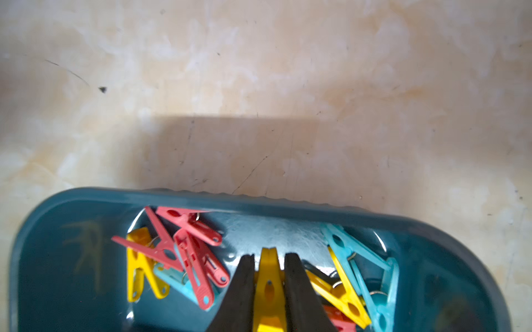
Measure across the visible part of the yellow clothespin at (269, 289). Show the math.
True span ≈ 1.1 cm
Edges: (255, 289), (283, 289)
Apparent span = 283 − 255 = 28 px
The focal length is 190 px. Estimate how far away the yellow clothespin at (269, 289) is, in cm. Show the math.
Depth = focal length × true span / apparent span = 190 × 1.1 / 28 = 7.5 cm
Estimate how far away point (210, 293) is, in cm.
13.8
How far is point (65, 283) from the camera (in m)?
0.12
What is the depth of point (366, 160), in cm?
14.5
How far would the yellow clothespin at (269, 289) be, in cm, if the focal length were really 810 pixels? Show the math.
Depth = focal length × true span / apparent span = 810 × 1.1 / 28 = 31.8 cm
